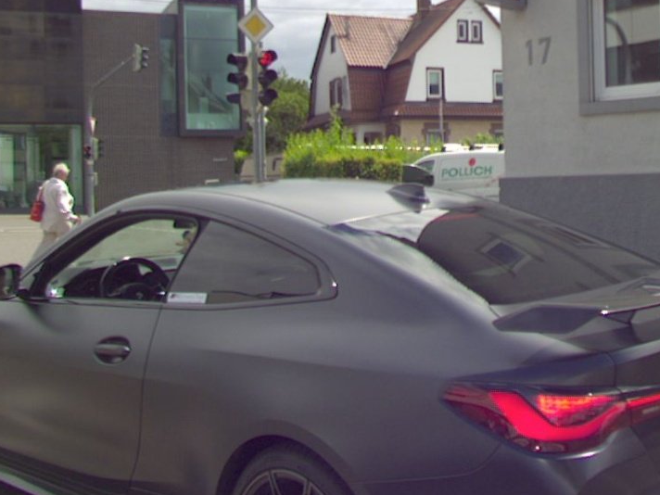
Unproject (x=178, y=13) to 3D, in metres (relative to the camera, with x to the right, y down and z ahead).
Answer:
(-6.76, -10.24, 41.32)

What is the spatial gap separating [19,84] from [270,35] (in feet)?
93.3

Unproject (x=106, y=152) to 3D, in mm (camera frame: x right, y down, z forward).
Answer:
(-9695, -4104, 41076)

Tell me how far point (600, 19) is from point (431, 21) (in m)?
39.2

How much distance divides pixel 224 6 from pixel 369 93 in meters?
8.95

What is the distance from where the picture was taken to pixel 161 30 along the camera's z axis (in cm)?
4169

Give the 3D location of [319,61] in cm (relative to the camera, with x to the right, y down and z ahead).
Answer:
(-52, -1011, 5125)

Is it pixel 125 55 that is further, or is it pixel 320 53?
pixel 320 53

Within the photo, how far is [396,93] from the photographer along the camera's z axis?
4560 centimetres

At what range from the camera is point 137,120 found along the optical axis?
41423 millimetres

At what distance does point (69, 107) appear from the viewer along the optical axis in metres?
40.0

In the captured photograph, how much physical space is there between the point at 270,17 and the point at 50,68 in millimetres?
26220

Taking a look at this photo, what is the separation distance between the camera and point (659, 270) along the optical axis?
3288 mm

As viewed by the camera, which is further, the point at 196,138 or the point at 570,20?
the point at 196,138

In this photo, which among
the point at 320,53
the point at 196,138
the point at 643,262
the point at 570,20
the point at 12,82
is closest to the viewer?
the point at 643,262

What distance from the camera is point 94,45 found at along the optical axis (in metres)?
40.7

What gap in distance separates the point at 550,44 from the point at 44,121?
1288 inches

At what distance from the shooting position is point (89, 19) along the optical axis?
40633 mm

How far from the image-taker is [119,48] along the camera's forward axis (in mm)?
41050

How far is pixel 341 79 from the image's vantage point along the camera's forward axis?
48275 millimetres

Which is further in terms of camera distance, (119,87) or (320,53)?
(320,53)

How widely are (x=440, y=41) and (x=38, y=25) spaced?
742 inches

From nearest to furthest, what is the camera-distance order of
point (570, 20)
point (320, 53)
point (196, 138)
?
point (570, 20) < point (196, 138) < point (320, 53)
